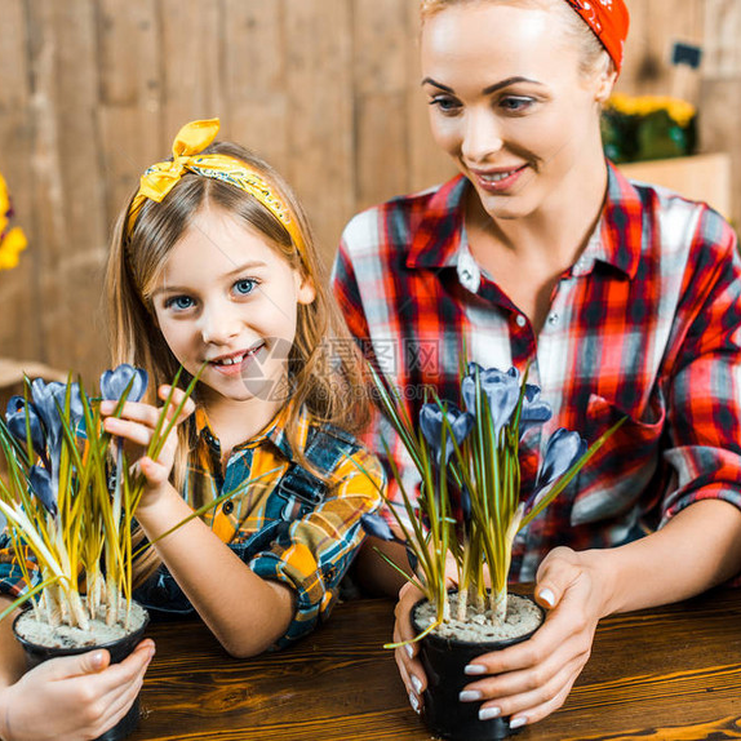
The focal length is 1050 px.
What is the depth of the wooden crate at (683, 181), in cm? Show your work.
Endpoints: (617, 166), (731, 213)
Real size ≈ 34.0 cm
Size in the image = √((731 − 617)² + (213 − 166)²) = 123 px
Distance from the camera = focal length × real size ÷ size in the image = 1050 × 34.0 ÷ 123 = 290.2 cm
